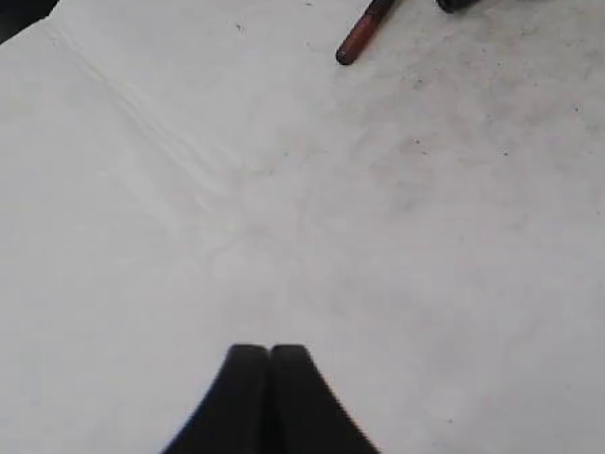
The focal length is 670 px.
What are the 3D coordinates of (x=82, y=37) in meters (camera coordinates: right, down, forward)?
(-0.149, -0.129, 0.446)

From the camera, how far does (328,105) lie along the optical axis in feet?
1.037

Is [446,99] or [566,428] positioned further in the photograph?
[446,99]

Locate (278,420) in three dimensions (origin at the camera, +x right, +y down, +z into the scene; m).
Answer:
(-0.003, 0.027, 0.094)

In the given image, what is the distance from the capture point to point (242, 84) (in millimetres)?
350

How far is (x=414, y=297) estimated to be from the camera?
23.6cm

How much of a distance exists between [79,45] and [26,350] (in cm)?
23.9

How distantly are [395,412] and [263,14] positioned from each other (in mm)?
257

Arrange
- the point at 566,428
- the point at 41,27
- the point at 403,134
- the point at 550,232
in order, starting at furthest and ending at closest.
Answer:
the point at 41,27 > the point at 403,134 > the point at 550,232 > the point at 566,428

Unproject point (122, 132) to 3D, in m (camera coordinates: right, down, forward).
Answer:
(-0.098, -0.052, 0.360)

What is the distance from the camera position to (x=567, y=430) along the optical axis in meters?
0.194

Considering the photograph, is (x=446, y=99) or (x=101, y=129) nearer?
(x=446, y=99)

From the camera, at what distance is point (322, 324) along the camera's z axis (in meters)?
0.241

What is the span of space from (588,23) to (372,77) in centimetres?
9.3

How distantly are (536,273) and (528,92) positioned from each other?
8.9cm

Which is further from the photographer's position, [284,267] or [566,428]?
[284,267]

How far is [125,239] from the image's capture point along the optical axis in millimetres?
304

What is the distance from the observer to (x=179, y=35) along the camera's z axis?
1.323ft

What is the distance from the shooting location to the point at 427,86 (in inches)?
11.87

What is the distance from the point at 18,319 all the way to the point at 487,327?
0.200 meters

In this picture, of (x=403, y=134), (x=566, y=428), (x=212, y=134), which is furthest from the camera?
(x=212, y=134)

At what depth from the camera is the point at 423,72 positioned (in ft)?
1.012

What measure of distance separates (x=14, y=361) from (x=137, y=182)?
0.101m
